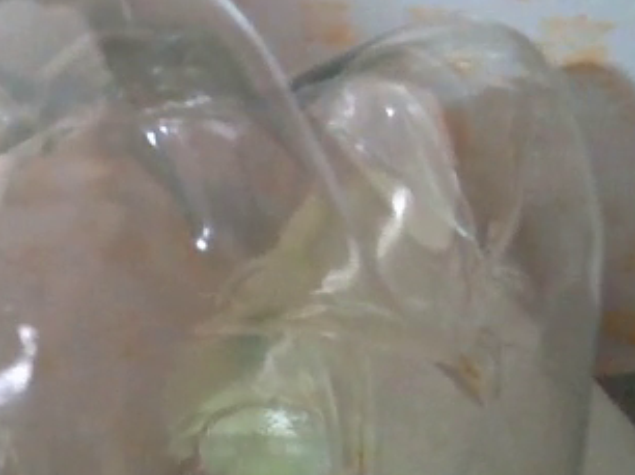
Q: distance between the surface at (x=582, y=59) and the surface at (x=488, y=42)? Answer in a sentence.
Going straight from the surface at (x=582, y=59) to the surface at (x=488, y=42) covers 64 mm.
depth from camera for the surface at (x=594, y=254)
Answer in a sentence.
In camera coordinates, the surface at (x=594, y=254) has a depth of 682 mm.
Would you say the surface at (x=600, y=254) sits under 1700 mm away from the camera?
Yep.
From the surface at (x=362, y=38), how far is the surface at (x=594, y=254)? Answer in a sentence.
The surface at (x=362, y=38) and the surface at (x=594, y=254) sit about 252 mm from each other.
The surface at (x=488, y=42): more than 400 mm from the lens or not?
Yep.
Determine whether the surface at (x=582, y=59) is positioned at a distance of less than 1000 mm from the camera.
Yep.
In three-dimensional space, how far apart are the surface at (x=600, y=254) and the surface at (x=401, y=5)? Answer in a sentence.
Taking depth into account, the surface at (x=600, y=254) and the surface at (x=401, y=5) are 259 mm apart.
